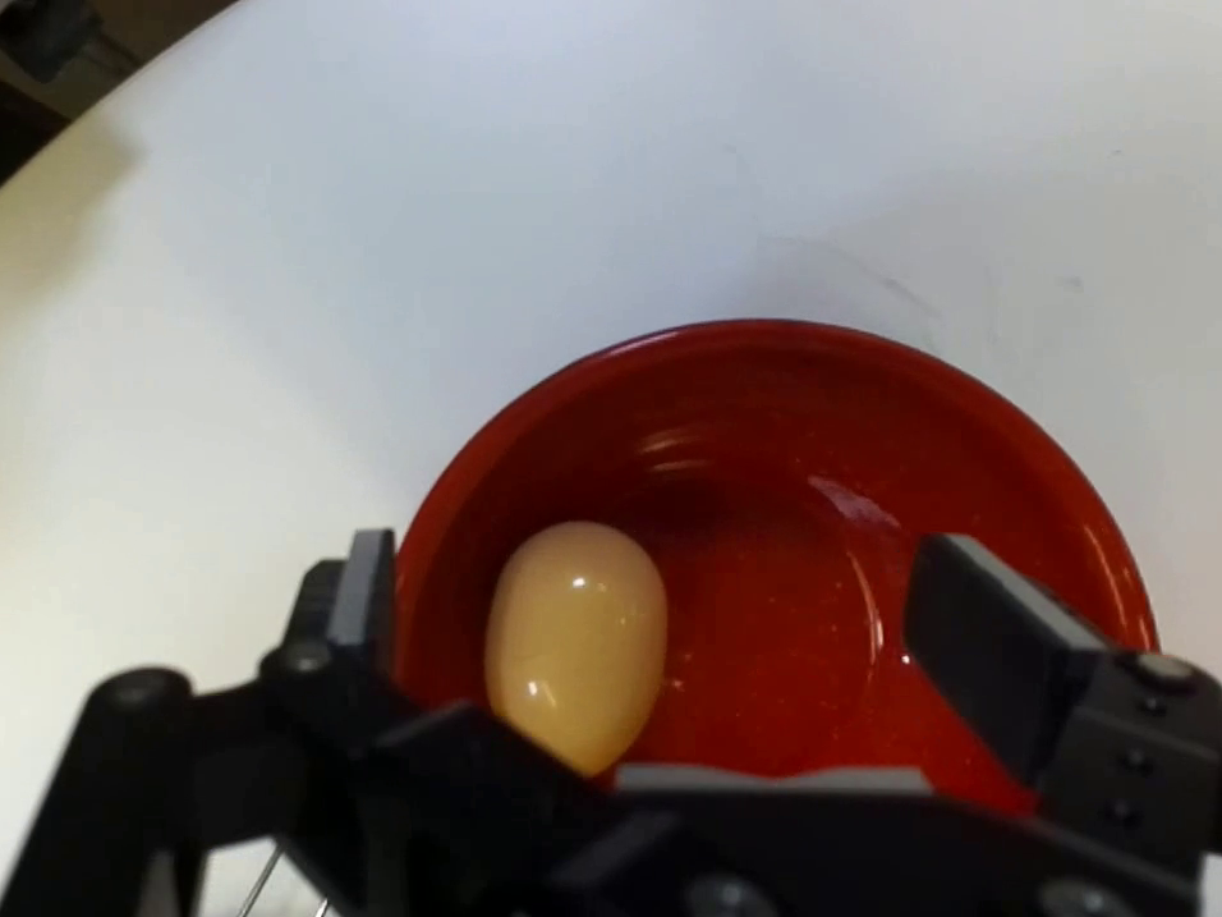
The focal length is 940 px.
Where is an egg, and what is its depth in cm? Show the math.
Pixel: (574, 645)
Endpoints: (486, 638), (664, 656)
Apparent size = sqrt((664 - 486)**2 + (656 - 638)**2) = 179 px
Actual size ~ 4.8 cm
Distance = focal length * actual size / apparent size = 940 * 4.8 / 179 = 25.2 cm
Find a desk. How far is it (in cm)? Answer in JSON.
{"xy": [114, 422], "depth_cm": 27.6}
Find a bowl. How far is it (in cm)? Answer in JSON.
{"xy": [765, 613], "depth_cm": 26.3}
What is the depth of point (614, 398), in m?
0.223
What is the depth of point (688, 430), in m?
0.244
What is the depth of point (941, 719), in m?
0.247
